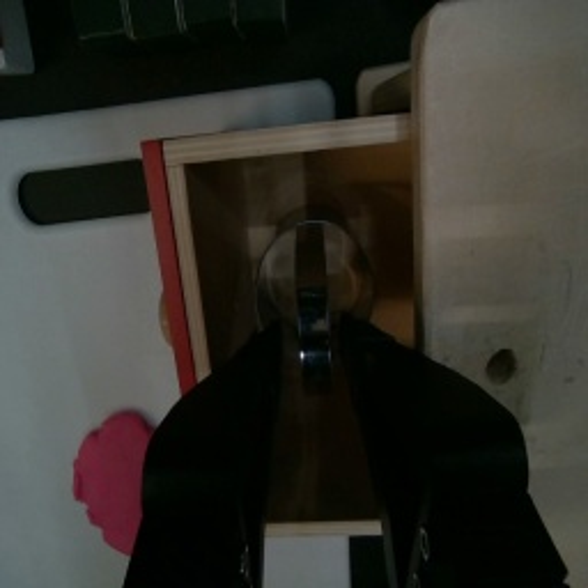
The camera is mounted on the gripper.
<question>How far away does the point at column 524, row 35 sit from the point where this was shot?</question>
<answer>0.081 metres.</answer>
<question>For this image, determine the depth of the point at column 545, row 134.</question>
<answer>0.086 metres.</answer>
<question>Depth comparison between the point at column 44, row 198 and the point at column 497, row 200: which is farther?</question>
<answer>The point at column 44, row 198.</answer>
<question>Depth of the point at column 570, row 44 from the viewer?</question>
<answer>0.082 metres.</answer>
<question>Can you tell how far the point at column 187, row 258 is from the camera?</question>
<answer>0.115 metres.</answer>
